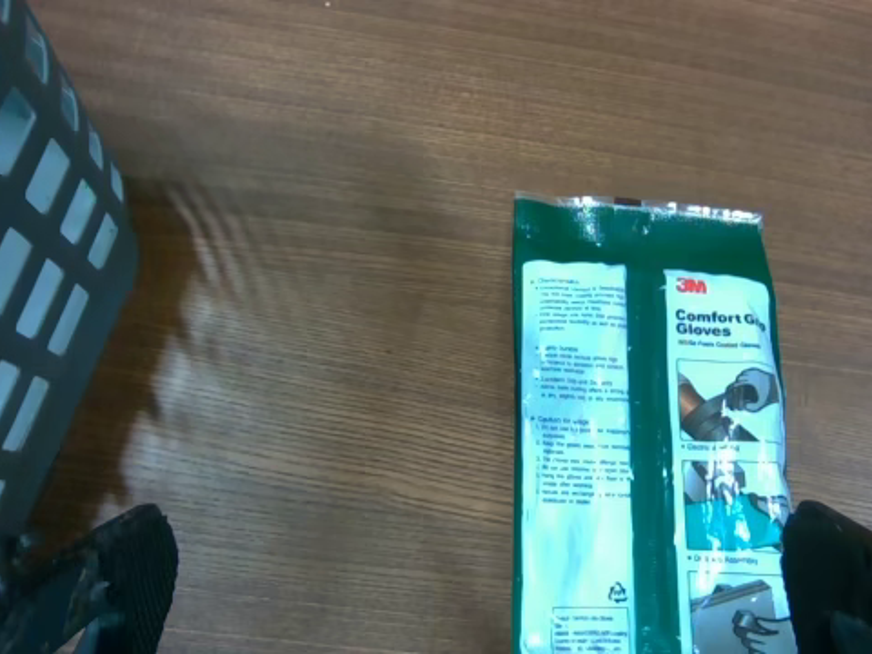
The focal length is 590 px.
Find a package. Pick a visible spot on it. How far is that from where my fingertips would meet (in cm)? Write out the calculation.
Where the fingertips would meet: pixel (477, 537), depth ≈ 9.5 cm
Package: pixel (653, 505), depth ≈ 25.8 cm
Forward = object depth − fingertip depth = 25.8 − 9.5 = 16.3 cm
Right of the fingertips ≈ 7.5 cm
Down from the fingertips ≈ 4.4 cm
Straight-line distance = √(forward² + right² + down²) = √(16.3² + 7.5² + 4.4²) = 18.5 cm
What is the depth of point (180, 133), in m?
0.31
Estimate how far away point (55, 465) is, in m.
0.25
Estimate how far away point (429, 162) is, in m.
0.32
